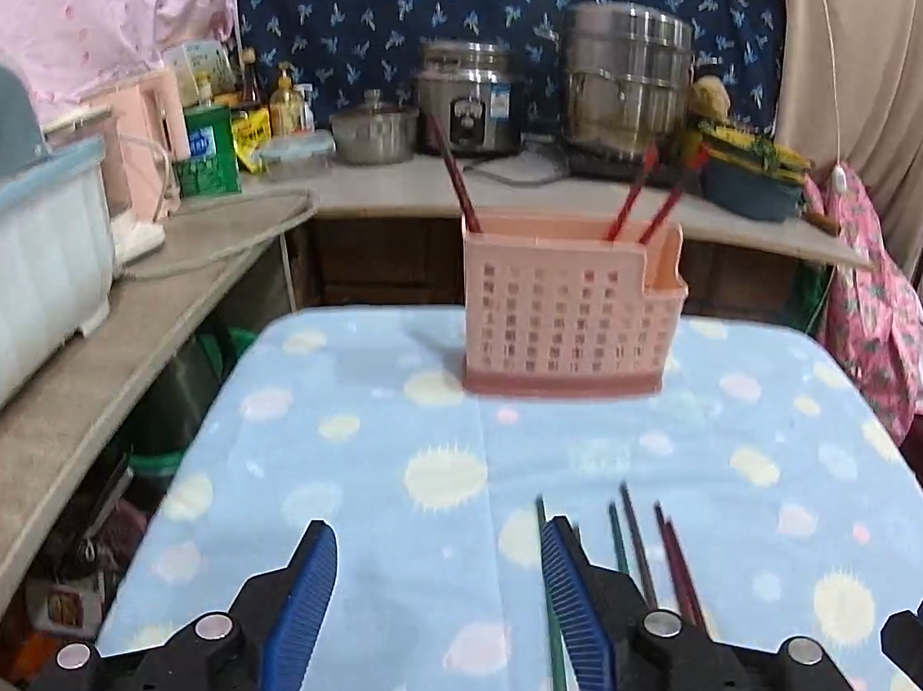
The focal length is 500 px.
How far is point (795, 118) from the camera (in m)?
0.880
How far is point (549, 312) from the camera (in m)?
0.383
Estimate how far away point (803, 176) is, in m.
0.709
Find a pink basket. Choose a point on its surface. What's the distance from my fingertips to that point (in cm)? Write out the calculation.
Where the fingertips would meet: pixel (435, 527), depth ~ 13.1 cm
Pink basket: pixel (568, 314), depth ~ 38.3 cm
Ahead = object depth - fingertip depth = 38.3 - 13.1 = 25.2 cm
Right of the fingertips ~ 10.4 cm
Down from the fingertips ~ -9.9 cm
Total distance = sqrt(ahead**2 + right**2 + down**2) = sqrt(25.2**2 + 10.4**2 + (-9.9)**2) = 29.0 cm
